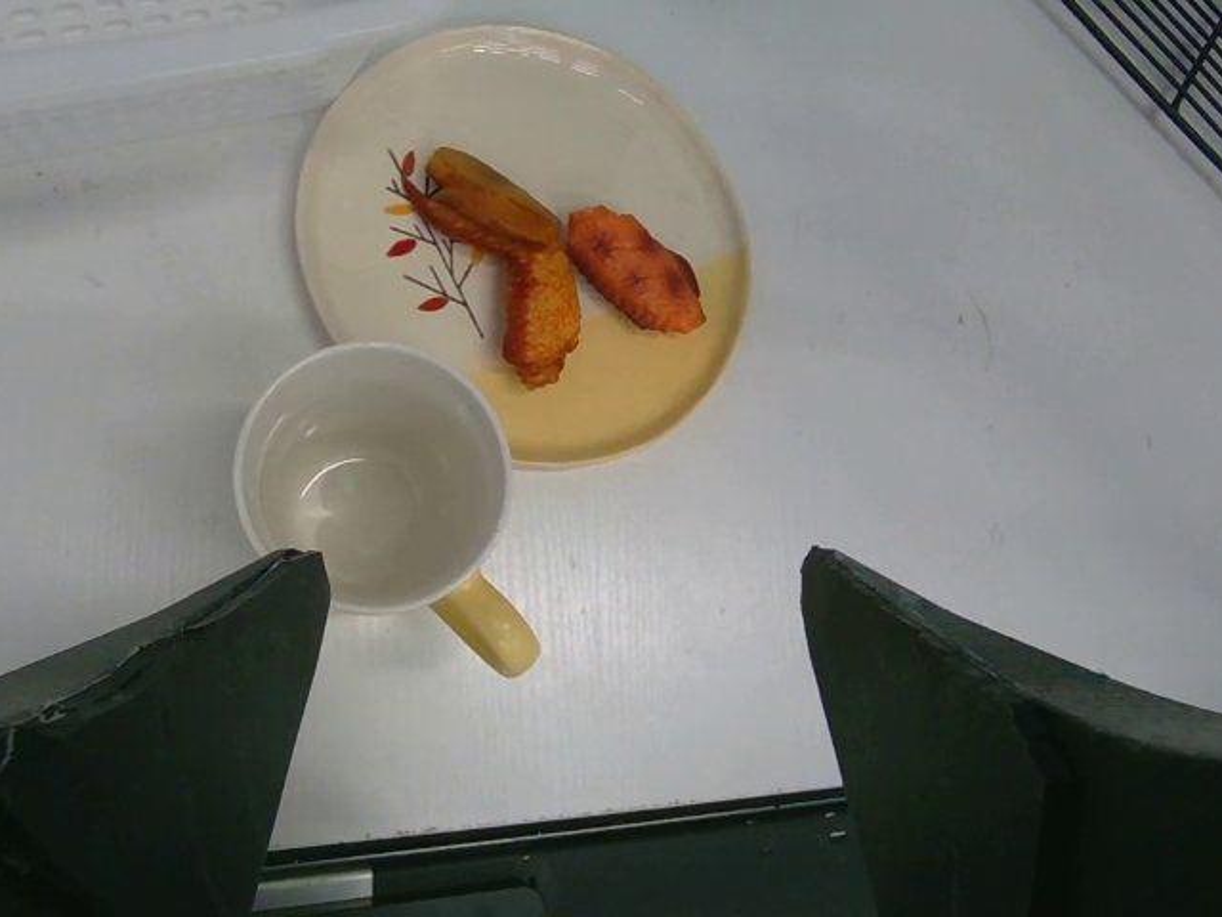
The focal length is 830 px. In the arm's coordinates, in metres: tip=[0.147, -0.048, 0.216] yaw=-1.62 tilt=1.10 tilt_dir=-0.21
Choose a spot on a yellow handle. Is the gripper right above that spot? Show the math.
Yellow handle: at (489, 627)
Where the gripper would land: (454, 609)
Offset right in the picture ≈ 0.011 m
Offset up in the picture ≈ -0.005 m
Picture right, in the arm's axes = (cos(yaw), sin(yaw)) = (cos(-1.62), sin(-1.62)) = (-0.049, -0.999)
Picture up, in the arm's axes = (-sin(yaw), cos(yaw)) = (0.999, -0.049)
Move = offset right × picture right + offset up × picture up = 0.011 × (-0.049, -0.999) + (-0.005) × (0.999, -0.049) = (-0.006, -0.011) m
New position = tip + move = (0.147, -0.048) + (-0.006, -0.011) = (0.141, -0.059) m
Distance to move = √((-0.006)² + (-0.011)²) = 0.013 m
Lined up (within 0.02 m)? 0.013 < 0.02, so yes
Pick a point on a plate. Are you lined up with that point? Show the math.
Plate: at (569, 117)
Where the gripper would land: (454, 609)
Offset right in the picture ≈ 0.061 m
Offset up in the picture ≈ 0.234 m
Picture right, in the arm's axes = (cos(yaw), sin(yaw)) = (cos(-1.62), sin(-1.62)) = (-0.049, -0.999)
Picture up, in the arm's axes = (-sin(yaw), cos(yaw)) = (0.999, -0.049)
Move = offset right × picture right + offset up × picture up = 0.061 × (-0.049, -0.999) + 0.234 × (0.999, -0.049) = (0.231, -0.072) m
New position = tip + move = (0.147, -0.048) + (0.231, -0.072) = (0.378, -0.120) m
Distance to move = √(0.231² + (-0.072)²) = 0.242 m
Lined up (within 0.02 m)? 0.242 ≥ 0.02, so no
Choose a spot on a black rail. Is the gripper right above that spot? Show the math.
Black rail: at (552, 841)
Where the gripper would land: (454, 609)
Offset right in the picture ≈ 0.061 m
Offset up in the picture ≈ -0.090 m
Picture right, in the arm's axes = (cos(yaw), sin(yaw)) = (cos(-1.62), sin(-1.62)) = (-0.049, -0.999)
Picture up, in the arm's axes = (-sin(yaw), cos(yaw)) = (0.999, -0.049)
Move = offset right × picture right + offset up × picture up = 0.061 × (-0.049, -0.999) + (-0.090) × (0.999, -0.049) = (-0.093, -0.057) m
New position = tip + move = (0.147, -0.048) + (-0.093, -0.057) = (0.054, -0.105) m
Distance to move = √((-0.093)² + (-0.057)²) = 0.109 m
Lined up (within 0.02 m)? 0.109 ≥ 0.02, so no
